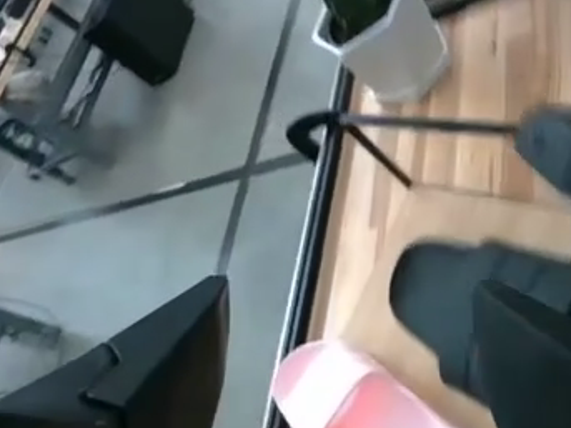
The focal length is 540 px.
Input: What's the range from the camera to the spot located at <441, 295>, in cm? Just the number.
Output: 27
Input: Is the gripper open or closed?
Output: It looks open.
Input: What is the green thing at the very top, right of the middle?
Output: A plant
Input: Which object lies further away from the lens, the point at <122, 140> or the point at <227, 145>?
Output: point at <122, 140>
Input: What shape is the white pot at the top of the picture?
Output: It has flat, angled sides, like a faceted polygon.
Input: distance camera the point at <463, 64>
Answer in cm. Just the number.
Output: 71
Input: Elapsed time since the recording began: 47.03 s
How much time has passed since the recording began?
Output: 47.03 s have passed since the recording began.
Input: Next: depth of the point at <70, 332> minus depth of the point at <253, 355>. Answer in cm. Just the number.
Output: 99
